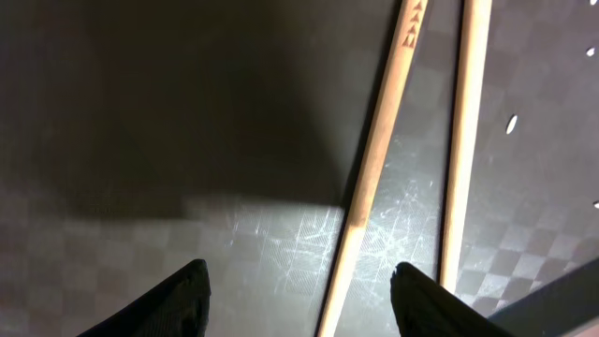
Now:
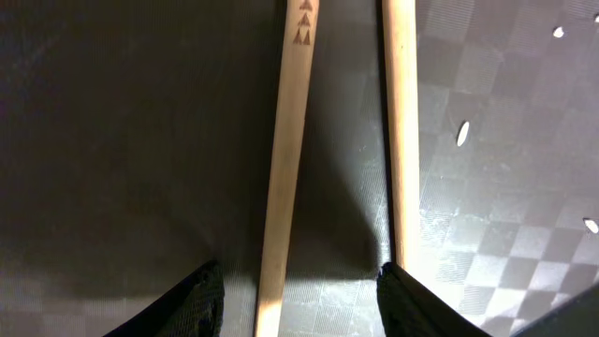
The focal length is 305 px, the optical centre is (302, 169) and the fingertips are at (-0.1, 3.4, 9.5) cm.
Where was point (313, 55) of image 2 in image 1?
[412, 56]
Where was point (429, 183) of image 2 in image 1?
[480, 163]
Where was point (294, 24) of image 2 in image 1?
[404, 32]
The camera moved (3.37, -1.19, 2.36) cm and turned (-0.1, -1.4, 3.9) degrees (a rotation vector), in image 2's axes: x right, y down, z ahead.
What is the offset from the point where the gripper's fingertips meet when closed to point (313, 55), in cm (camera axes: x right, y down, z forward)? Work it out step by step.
Same point in image 1: (412, 56)
Lens distortion: small
Without the rotation = (412, 56) rotated by (0.1, 1.4, -3.9) degrees = (412, 47)
Shift in x = 412 - 313 = 99 px
Pixels from centre = 412 - 302 = 110 px
Depth = (focal length · move right - pixels from centre · move ahead) / shift = (305 · 3.37 - 110 · 2.36) / 99 = (1027.85 - 259.6) / 99 = 768.25 / 99 = 7.8 cm
Right of the camera = (x - centre x) · depth / focal length = (313 - 302) · 7.8 / 305 = 0.3 cm
Down from the camera = (y - centre y) · depth / focal length = (55 - 169) · 7.8 / 305 = -2.9 cm
From the fingertips = (right, down, depth) - fingertips = (0.3, -2.9, 7.8) - (-0.1, 3.4, 9.5) = (0.4, -6.3, -1.7) cm
Between the fingers? no
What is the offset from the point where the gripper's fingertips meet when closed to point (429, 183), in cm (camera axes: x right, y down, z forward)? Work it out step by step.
Same point in image 1: (480, 163)
Lens distortion: small
Without the rotation = (480, 163) rotated by (0.1, 1.4, -3.9) degrees = (489, 150)
Shift in x = 489 - 429 = 60 px
Pixels from centre = 489 - 302 = 187 px
Depth = (focal length · move right - pixels from centre · move ahead) / shift = (305 · 3.37 - 187 · 2.36) / 60 = (1027.85 - 441.32) / 60 = 586.53 / 60 = 9.8 cm
Right of the camera = (x - centre x) · depth / focal length = (429 - 302) · 9.8 / 305 = 4.1 cm
Down from the camera = (y - centre y) · depth / focal length = (183 - 169) · 9.8 / 305 = 0.4 cm
From the fingertips = (right, down, depth) - fingertips = (4.1, 0.4, 9.8) - (-0.1, 3.4, 9.5) = (4.2, -3.0, 0.3) cm
Between the fingers? no
